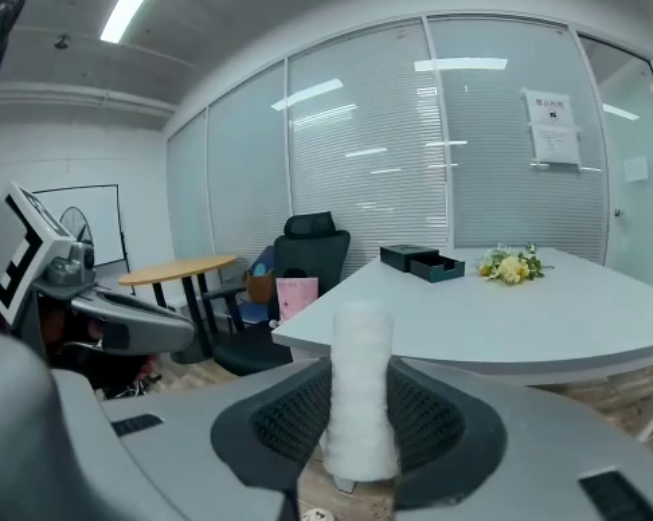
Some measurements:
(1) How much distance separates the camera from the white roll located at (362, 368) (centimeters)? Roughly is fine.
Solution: about 10 centimetres
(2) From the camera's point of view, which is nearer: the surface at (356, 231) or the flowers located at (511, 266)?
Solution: the flowers located at (511, 266)
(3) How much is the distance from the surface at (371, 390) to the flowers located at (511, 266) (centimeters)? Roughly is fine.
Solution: about 61 centimetres
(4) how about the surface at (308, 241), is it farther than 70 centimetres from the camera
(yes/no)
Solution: yes
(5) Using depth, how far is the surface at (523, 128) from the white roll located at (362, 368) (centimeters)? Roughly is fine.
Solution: about 156 centimetres
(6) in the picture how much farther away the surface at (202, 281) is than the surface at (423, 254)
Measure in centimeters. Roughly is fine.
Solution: about 116 centimetres
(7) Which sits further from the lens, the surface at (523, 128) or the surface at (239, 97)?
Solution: the surface at (239, 97)
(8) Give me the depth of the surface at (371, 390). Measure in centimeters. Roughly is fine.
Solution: about 10 centimetres
